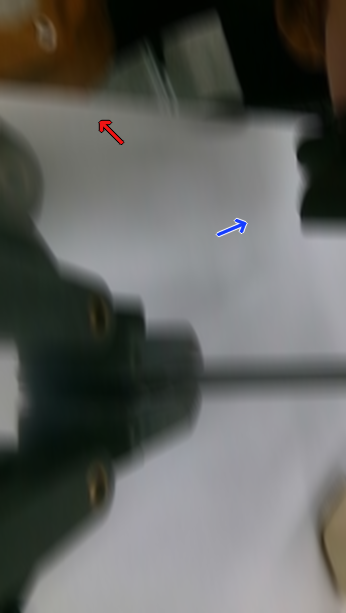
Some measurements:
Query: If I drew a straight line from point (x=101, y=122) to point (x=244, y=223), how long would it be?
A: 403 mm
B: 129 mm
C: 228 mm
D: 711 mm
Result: B
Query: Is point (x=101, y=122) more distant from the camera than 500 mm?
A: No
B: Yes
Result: A
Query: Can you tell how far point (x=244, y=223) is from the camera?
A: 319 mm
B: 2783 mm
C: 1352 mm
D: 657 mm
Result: A
